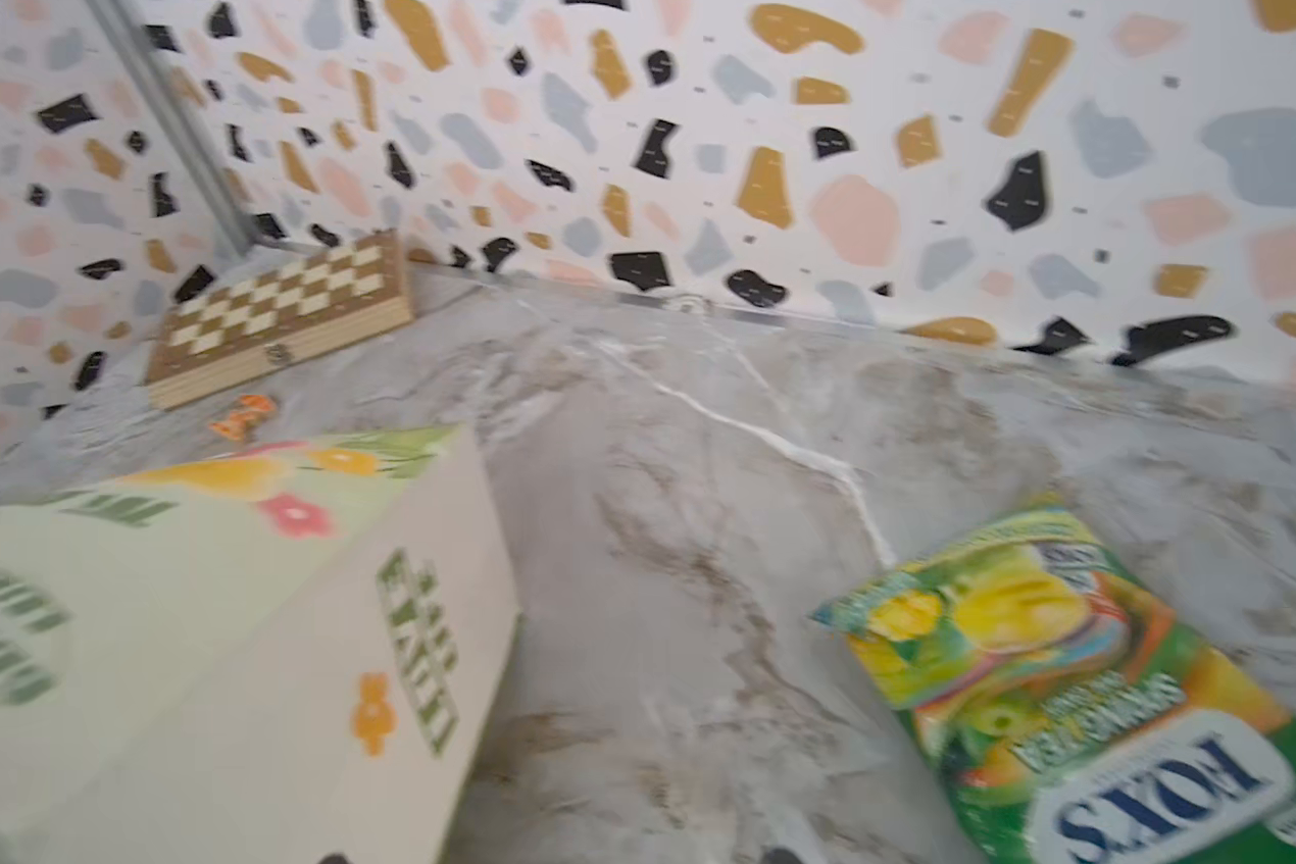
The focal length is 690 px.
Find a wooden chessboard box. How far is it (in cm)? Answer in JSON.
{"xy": [256, 324], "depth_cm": 61.6}
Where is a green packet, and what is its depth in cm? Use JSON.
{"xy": [1160, 813], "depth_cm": 24.1}
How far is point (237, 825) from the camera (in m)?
0.158
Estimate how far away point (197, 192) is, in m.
0.788
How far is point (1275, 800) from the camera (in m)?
0.240
